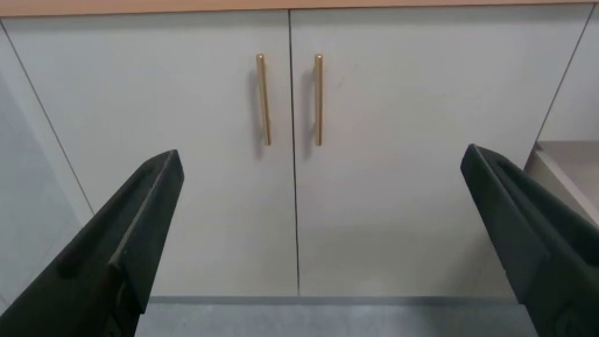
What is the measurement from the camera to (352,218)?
737mm

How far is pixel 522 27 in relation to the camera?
515 mm

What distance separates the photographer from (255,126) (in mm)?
613

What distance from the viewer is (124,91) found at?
576 millimetres

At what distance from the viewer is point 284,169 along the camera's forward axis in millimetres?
666

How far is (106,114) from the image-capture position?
1.976 ft

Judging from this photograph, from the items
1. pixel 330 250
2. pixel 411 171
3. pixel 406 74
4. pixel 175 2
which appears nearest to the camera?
pixel 175 2

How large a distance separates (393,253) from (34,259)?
670 mm

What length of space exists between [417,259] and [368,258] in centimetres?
10.5

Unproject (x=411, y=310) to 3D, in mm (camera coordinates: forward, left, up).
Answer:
(967, -289, -366)

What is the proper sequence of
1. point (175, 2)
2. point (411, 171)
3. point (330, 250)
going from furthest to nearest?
point (330, 250) → point (411, 171) → point (175, 2)

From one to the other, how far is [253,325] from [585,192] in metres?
0.774

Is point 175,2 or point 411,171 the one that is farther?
point 411,171

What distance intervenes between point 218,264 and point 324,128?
406 mm

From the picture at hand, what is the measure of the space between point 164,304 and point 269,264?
1.184ft

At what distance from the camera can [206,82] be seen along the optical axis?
0.567 metres

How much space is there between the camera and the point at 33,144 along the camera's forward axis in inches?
24.66

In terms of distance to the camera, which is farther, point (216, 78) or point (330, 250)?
point (330, 250)

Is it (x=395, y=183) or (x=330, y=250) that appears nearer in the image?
(x=395, y=183)

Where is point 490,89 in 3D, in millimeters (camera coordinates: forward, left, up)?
(570, -284, 118)

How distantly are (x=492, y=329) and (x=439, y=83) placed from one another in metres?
0.687

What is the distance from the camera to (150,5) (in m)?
0.497

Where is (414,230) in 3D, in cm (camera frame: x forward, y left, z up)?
(75.6, -22.8, -12.4)
